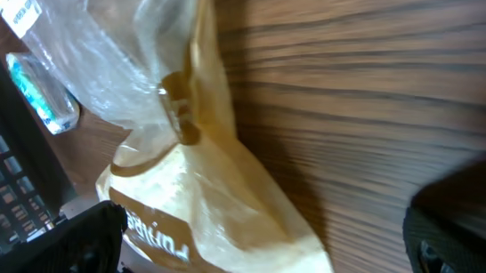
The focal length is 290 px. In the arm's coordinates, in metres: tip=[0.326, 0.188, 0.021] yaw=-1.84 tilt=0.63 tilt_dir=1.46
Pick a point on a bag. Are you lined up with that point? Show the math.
Bag: pixel (118, 34)
Where the gripper would land, going straight down: (315, 166)
Gap right in the picture ≈ -0.058 m
Gap up in the picture ≈ 0.052 m
Picture right, in the arm's axes = (cos(yaw), sin(yaw)) = (cos(-1.84), sin(-1.84)) = (-0.266, -0.964)
Picture up, in the arm's axes = (-sin(yaw), cos(yaw)) = (0.964, -0.266)
Move = gap right × picture right + gap up × picture up = -0.058 × (-0.266, -0.964) + 0.052 × (0.964, -0.266) = (0.066, 0.042) m
Target = tip + move = (0.326, 0.188) + (0.066, 0.042) = (0.392, 0.230) m
Distance to move = √(0.066² + 0.042²) = 0.078 m
Lined up (within 0.02 m)? 0.078 ≥ 0.02, so no
